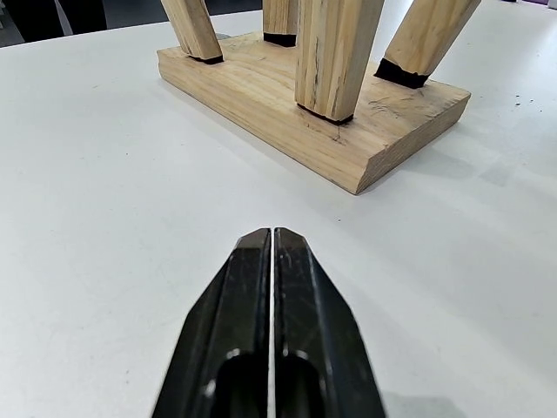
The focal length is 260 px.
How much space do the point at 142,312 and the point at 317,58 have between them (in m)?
0.153

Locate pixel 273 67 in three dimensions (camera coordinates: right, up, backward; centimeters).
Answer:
(-0.3, 13.3, -22.7)

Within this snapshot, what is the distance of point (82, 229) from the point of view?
134 mm

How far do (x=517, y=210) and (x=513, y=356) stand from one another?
3.65 inches

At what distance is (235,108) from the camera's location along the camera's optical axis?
20.3cm

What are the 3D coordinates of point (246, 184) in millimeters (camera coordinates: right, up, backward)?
(-19, 24, -162)

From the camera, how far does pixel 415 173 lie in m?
0.173

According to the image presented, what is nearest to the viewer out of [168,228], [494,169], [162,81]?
[168,228]

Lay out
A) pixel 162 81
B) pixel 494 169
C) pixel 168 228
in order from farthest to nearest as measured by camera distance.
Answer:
1. pixel 162 81
2. pixel 494 169
3. pixel 168 228

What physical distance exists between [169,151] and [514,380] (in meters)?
0.211

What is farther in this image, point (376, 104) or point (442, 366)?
point (376, 104)

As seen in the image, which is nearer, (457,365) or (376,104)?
(457,365)

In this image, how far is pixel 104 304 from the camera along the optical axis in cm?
10.8

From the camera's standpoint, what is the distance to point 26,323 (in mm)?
102

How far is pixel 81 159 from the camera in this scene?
0.565ft

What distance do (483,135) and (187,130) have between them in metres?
0.232

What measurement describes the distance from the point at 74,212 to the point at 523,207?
0.253m

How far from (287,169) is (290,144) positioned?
18 mm

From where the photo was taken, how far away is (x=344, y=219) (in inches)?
5.69

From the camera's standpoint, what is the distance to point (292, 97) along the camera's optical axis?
187 mm

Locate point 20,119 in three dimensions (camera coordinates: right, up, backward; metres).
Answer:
(-0.201, 0.080, -0.203)

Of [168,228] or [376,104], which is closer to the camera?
[168,228]

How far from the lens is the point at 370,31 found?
13.3cm
